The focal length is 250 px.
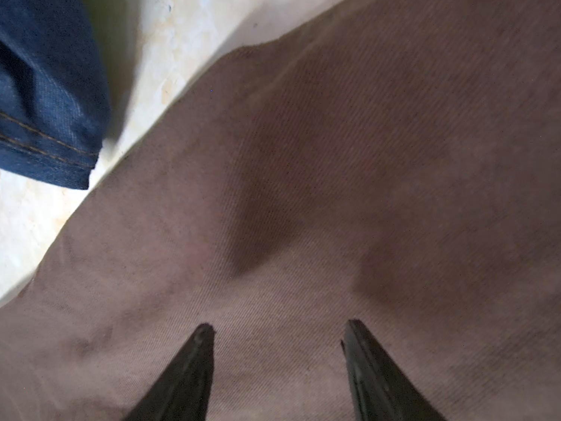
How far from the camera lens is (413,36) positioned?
79 millimetres

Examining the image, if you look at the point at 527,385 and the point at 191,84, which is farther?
the point at 191,84

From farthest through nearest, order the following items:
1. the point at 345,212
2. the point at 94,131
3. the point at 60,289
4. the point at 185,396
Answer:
the point at 60,289, the point at 94,131, the point at 345,212, the point at 185,396

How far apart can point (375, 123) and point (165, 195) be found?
104 millimetres

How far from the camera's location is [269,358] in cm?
12.7

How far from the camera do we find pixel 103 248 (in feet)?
0.524

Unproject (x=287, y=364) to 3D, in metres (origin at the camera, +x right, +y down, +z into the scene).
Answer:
(0.003, 0.070, 0.125)

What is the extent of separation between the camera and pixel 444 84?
82mm

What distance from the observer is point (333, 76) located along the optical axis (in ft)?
0.288

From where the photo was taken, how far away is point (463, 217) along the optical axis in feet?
0.312

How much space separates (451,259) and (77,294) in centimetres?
23.4

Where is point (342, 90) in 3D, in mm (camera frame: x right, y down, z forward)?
(22, -39, 88)

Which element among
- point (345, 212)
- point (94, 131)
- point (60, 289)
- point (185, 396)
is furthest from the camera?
point (60, 289)

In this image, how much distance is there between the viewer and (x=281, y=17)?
11.1 centimetres

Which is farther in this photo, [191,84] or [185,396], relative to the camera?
[191,84]

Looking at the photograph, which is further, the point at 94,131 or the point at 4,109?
the point at 94,131

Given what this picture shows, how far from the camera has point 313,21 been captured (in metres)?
0.102

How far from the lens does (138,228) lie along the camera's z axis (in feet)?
0.471

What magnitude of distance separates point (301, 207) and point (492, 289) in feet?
0.249

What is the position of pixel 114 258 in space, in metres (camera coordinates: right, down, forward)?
(-0.104, 0.028, 0.157)

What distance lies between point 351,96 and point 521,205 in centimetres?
6.8

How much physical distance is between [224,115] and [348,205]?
0.207 ft

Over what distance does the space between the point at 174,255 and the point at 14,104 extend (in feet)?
0.281
